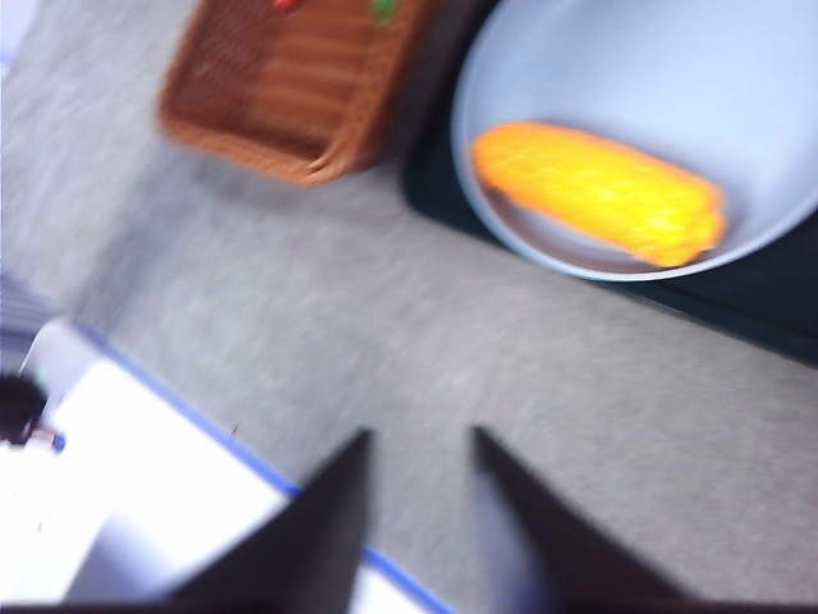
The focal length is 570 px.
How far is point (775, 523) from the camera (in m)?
0.25
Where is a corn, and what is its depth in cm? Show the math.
Location: (597, 193)
Edges: (580, 234), (615, 142)
Size in the image = √((615 - 580)² + (234 - 142)²) = 98 px
Physical size ≈ 4.6 cm
Depth = focal length · physical size / size in the image = 570 · 4.6 / 98 = 26.8 cm
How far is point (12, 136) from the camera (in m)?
0.64
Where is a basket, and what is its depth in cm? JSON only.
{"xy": [294, 78], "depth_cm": 43.2}
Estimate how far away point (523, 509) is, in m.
0.09
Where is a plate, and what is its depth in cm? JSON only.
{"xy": [690, 78], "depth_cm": 29.8}
